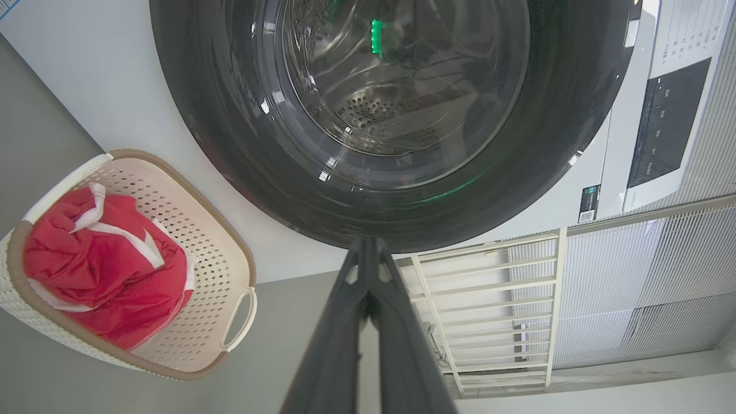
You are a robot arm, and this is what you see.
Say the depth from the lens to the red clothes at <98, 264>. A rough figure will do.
0.33m.
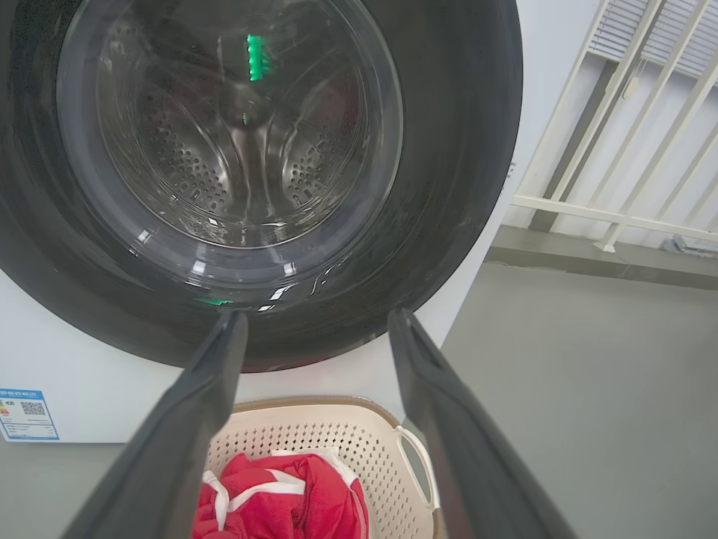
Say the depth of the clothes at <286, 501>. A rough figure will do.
0.42m.
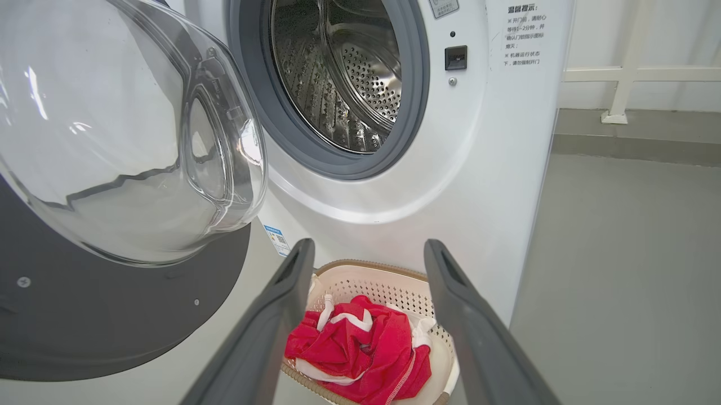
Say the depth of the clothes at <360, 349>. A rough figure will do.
0.46m.
